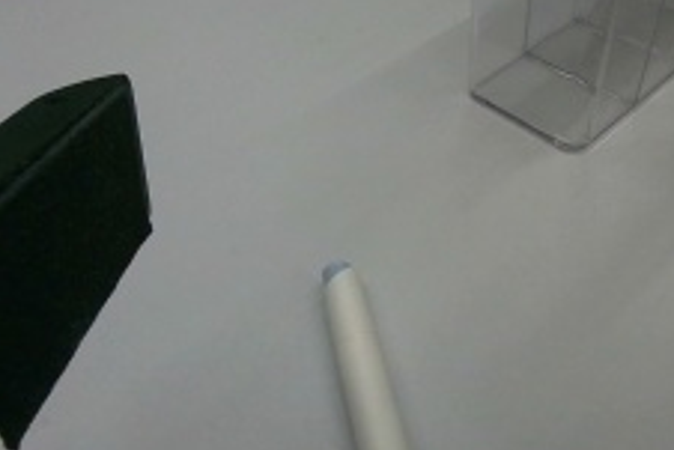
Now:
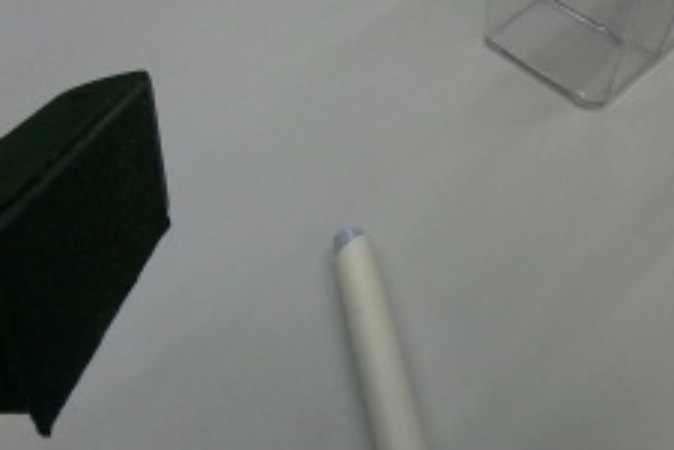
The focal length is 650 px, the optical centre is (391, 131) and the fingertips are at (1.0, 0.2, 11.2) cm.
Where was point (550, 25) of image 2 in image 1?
[531, 79]
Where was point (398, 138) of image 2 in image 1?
[385, 182]
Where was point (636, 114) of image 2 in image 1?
[617, 157]
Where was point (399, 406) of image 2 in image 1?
[387, 432]
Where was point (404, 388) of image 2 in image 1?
[391, 415]
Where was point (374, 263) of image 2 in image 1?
[361, 294]
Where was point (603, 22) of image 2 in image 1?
[582, 75]
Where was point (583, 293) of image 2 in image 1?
[572, 322]
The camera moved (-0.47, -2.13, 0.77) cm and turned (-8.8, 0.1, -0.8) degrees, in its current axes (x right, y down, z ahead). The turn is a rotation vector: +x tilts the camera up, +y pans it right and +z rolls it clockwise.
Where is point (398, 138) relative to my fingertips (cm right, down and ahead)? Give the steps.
Same point in image 1: (385, 182)
Lens distortion: small
Without the rotation = (385, 182) rotated by (8.8, -0.1, 0.8) degrees = (384, 82)
Shift in y = 82 - 138 = -56 px
Pixels from centre = 82 - 131 = -49 px
Depth = (focal length × move down - pixels from centre × move ahead) / shift = (650 × (-2.13) - (-49) × 0.77) / (-56) = (-1384.5 - (-37.73)) / (-56) = -1346.77 / (-56) = 24.0 cm
Right of the camera = (x - centre x) × depth / focal length = (398 - 391) × 24.0 / 650 = 0.3 cm
Down from the camera = (y - centre y) × depth / focal length = (138 - 131) × 24.0 / 650 = 0.3 cm
From the fingertips = (right, down, depth) - fingertips = (0.3, 0.3, 24.0) - (1.0, 0.2, 11.2) = (-0.7, 0.1, 12.8) cm
Between the fingers? no
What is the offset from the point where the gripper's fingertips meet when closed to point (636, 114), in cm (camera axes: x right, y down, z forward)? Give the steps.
Same point in image 1: (617, 157)
Lens distortion: small
Without the rotation = (617, 157) rotated by (8.8, -0.1, 0.8) degrees = (617, 60)
Shift in y = 60 - 114 = -54 px
Pixels from centre = 60 - 131 = -71 px
Depth = (focal length × move down - pixels from centre × move ahead) / shift = (650 × (-2.13) - (-71) × 0.77) / (-54) = (-1384.5 - (-54.67)) / (-54) = -1329.83 / (-54) = 24.6 cm
Right of the camera = (x - centre x) × depth / focal length = (636 - 391) × 24.6 / 650 = 9.3 cm
Down from the camera = (y - centre y) × depth / focal length = (114 - 131) × 24.6 / 650 = -0.6 cm
From the fingertips = (right, down, depth) - fingertips = (9.3, -0.6, 24.6) - (1.0, 0.2, 11.2) = (8.3, -0.8, 13.4) cm
Between the fingers? no
